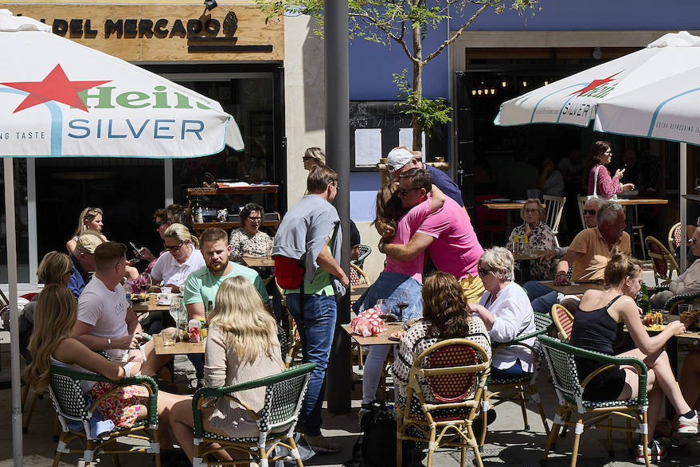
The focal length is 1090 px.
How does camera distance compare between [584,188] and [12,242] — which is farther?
[584,188]

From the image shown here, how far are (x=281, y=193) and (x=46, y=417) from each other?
6.39 m

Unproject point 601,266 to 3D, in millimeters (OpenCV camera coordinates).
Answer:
(2161, 285, 9299)

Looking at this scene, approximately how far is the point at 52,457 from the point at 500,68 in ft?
30.7

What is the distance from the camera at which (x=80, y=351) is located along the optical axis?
6.67m

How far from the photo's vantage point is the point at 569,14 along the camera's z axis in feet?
49.3

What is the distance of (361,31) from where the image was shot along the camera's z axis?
14.0m

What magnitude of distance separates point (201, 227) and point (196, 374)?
207 inches

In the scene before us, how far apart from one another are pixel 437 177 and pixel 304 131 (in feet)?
16.7

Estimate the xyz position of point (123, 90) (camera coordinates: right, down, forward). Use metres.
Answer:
(-1.35, -0.85, 6.50)

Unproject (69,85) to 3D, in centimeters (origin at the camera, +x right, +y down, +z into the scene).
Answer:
(-166, -87, 648)

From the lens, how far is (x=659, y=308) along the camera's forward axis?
28.0ft

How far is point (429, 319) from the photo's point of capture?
21.7 ft

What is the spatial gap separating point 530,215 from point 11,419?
17.5ft

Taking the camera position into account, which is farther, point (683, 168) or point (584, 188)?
point (584, 188)

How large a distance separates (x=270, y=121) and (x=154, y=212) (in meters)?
1.95

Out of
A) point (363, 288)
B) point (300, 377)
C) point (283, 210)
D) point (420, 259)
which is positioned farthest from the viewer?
point (283, 210)

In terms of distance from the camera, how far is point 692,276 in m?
8.53

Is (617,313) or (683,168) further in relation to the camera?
(683,168)

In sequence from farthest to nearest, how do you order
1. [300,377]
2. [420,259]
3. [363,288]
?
[363,288], [420,259], [300,377]

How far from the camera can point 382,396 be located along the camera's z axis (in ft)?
26.6

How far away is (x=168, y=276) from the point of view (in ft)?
31.1

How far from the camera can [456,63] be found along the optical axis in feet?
48.6
